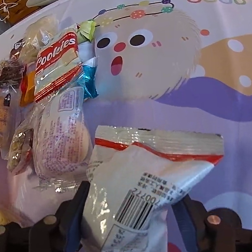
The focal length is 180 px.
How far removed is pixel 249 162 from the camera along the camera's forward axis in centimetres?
11.9

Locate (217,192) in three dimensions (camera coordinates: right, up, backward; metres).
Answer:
(0.072, -0.052, -0.123)

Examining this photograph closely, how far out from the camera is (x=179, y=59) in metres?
0.168

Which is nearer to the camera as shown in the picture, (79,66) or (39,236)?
(39,236)

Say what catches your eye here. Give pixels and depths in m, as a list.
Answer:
- white packet [145,194]: 0.082 m

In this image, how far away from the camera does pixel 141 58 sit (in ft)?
0.602

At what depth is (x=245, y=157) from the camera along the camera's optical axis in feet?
0.399

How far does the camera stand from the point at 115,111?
17.5 cm

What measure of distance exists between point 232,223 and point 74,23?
331 millimetres

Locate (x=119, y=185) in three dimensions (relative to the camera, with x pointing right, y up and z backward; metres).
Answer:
(-0.003, -0.030, -0.088)

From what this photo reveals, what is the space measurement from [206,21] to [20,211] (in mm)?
327

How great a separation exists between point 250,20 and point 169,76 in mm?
135

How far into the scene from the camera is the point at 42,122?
150 millimetres

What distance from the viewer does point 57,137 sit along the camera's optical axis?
0.136 meters

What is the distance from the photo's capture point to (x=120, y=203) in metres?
0.083

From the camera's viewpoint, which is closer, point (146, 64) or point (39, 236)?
point (39, 236)

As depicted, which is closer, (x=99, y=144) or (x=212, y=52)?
(x=99, y=144)

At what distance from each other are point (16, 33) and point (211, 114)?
0.457 m
